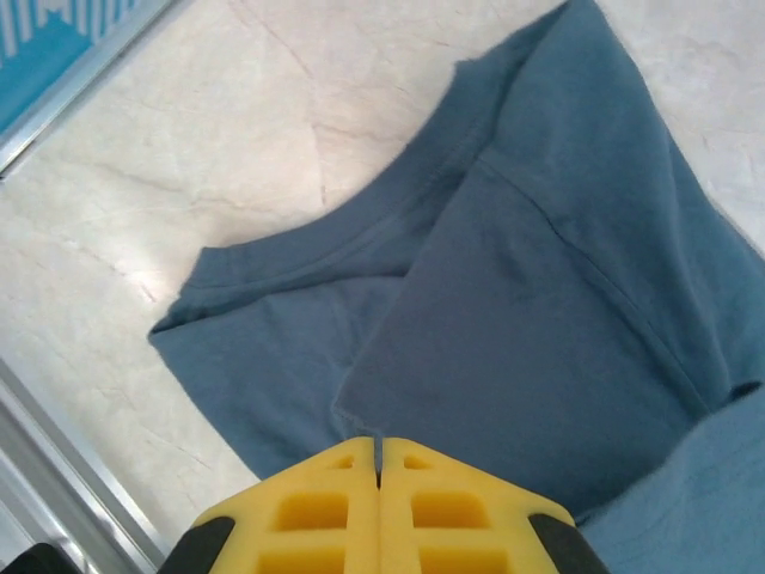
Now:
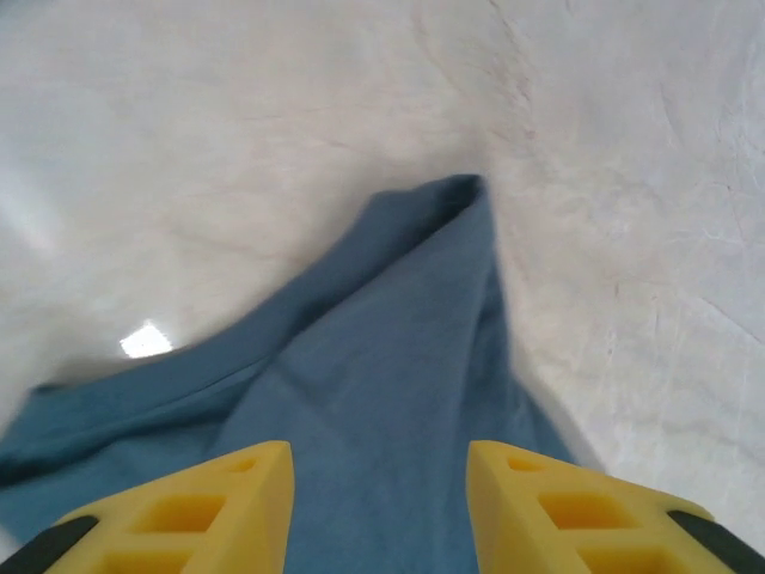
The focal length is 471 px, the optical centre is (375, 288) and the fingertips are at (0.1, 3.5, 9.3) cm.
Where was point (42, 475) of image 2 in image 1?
[210, 317]
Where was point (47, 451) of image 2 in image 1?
[212, 303]
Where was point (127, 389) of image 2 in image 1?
[275, 250]
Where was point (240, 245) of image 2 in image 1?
[365, 131]
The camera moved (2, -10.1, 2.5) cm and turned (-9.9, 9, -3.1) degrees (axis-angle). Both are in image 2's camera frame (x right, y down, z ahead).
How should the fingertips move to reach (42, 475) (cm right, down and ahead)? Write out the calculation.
Match in image 1: (210, 317)
Lens distortion: small
With the camera's turn undone = (210, 317) rotated by (9.9, -9, 3.1) degrees = (121, 223)
Parallax in y = 223 - 475 = -252 px
Pixels from centre = 223 - 288 = -65 px
Depth = (focal length · move down - pixels from centre · move ahead) / parallax = (471 · (-10.1) - (-65) · 2.5) / (-252) = (-4757.1 - (-162.5)) / (-252) = -4594.6 / (-252) = 18.2 cm
Right of the camera ≈ -13.0 cm
Down from the camera ≈ 7.4 cm
From the fingertips = (right, down, depth) - fingertips = (-13.0, 7.4, 18.2) - (0.1, 3.5, 9.3) = (-13.1, 3.9, 8.9) cm
Would closing now pinch that exact spot? no
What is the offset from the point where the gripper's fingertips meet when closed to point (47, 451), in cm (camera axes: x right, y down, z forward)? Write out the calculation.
Match in image 1: (212, 303)
Lens distortion: small
With the camera's turn undone = (212, 303) rotated by (9.9, -9, 3.1) degrees = (123, 207)
Parallax in y = 207 - 451 = -244 px
Pixels from centre = 207 - 288 = -81 px
Depth = (focal length · move down - pixels from centre · move ahead) / parallax = (471 · (-10.1) - (-81) · 2.5) / (-244) = (-4757.1 - (-202.5)) / (-244) = -4554.6 / (-244) = 18.7 cm
Right of the camera ≈ -13.2 cm
Down from the camera ≈ 6.6 cm
From the fingertips = (right, down, depth) - fingertips = (-13.2, 6.6, 18.7) - (0.1, 3.5, 9.3) = (-13.3, 3.1, 9.4) cm
Would closing now pinch that exact spot? no
